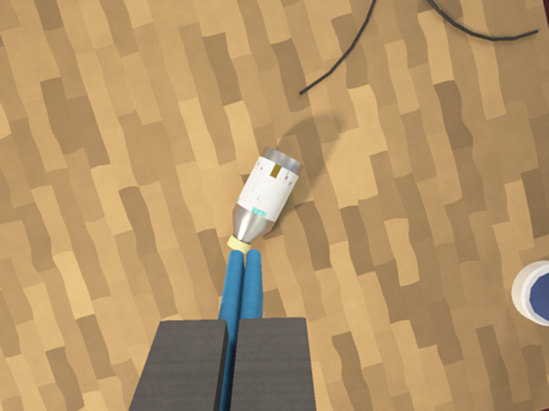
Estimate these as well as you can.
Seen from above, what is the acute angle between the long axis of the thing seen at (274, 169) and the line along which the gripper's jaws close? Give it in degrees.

61

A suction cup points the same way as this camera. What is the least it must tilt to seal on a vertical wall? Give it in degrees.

86

